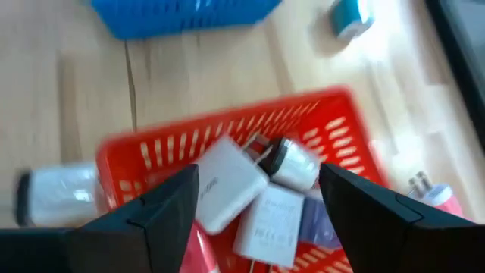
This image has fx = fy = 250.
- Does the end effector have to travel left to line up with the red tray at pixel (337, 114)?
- no
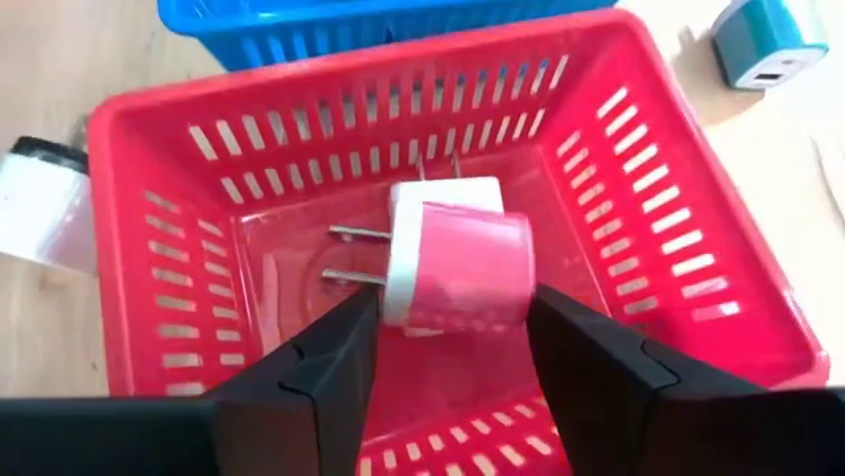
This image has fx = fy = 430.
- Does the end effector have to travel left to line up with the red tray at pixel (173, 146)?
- yes
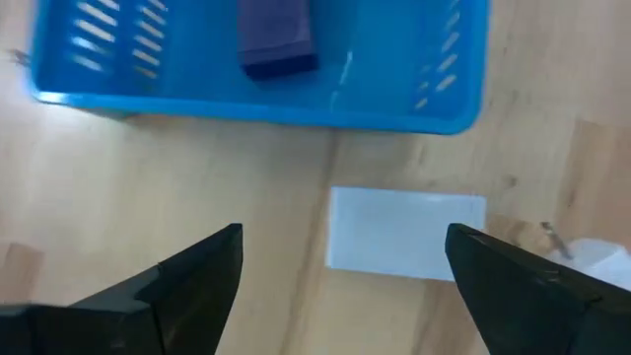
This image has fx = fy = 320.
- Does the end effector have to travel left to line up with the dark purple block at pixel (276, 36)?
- yes
